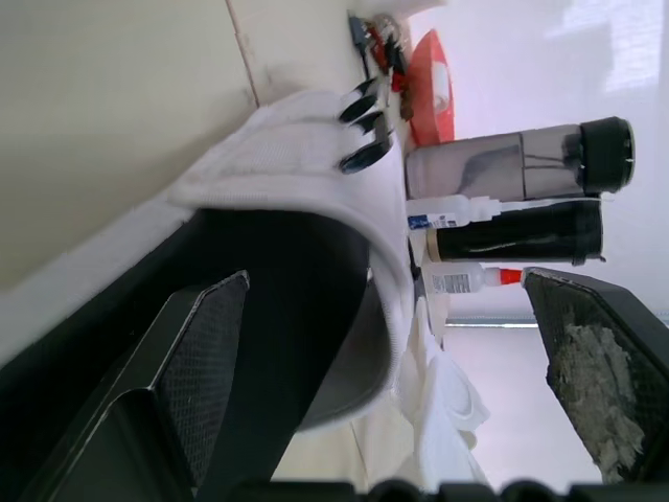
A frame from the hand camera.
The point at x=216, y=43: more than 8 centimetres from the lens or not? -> yes
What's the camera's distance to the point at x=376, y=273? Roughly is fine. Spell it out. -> eleven centimetres
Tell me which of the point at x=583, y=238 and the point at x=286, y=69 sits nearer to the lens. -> the point at x=286, y=69
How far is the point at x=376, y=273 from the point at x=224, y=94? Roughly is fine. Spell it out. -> eleven centimetres
